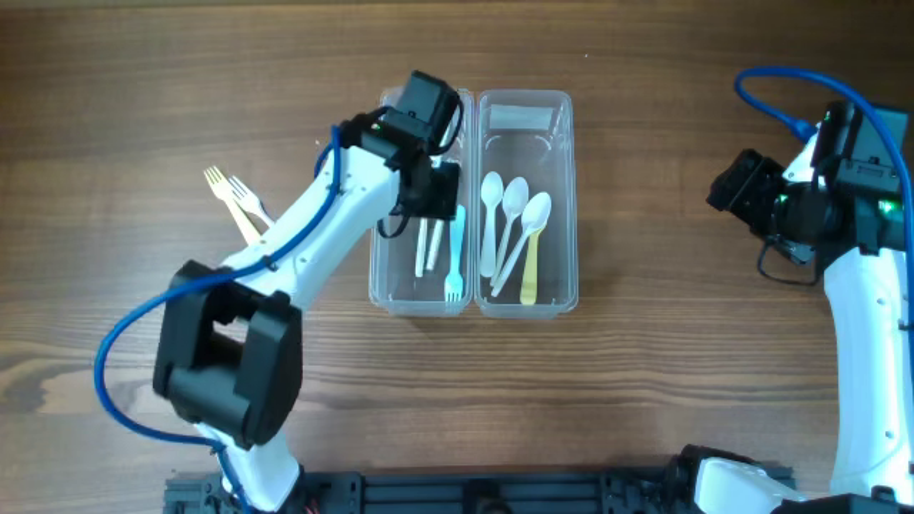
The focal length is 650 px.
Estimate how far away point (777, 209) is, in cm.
62.1
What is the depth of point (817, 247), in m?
0.52
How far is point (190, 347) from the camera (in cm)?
45.6
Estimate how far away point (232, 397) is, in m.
0.46
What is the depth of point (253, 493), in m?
0.63
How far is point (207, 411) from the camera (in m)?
0.47
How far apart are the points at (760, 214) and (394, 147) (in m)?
0.37
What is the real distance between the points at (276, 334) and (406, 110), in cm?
29.8
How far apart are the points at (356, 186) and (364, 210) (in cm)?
2.2
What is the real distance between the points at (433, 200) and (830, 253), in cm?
41.3
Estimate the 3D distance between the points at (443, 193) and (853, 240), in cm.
42.3
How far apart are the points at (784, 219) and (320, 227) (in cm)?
42.3
